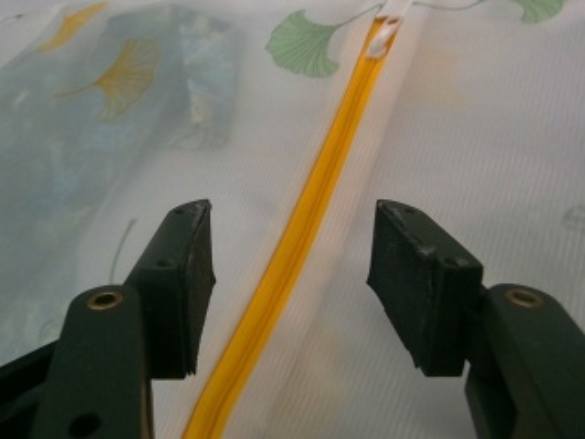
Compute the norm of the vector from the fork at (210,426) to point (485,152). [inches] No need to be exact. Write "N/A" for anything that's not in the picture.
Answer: N/A
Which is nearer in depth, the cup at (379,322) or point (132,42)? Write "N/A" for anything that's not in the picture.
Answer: N/A
i need the depth for the zipper at (313,200)
[inches] No need to be exact. Write "N/A" for anything that's not in the picture.
Answer: Approx. 6 in
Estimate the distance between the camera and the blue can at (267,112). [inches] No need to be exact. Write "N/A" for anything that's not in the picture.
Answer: N/A
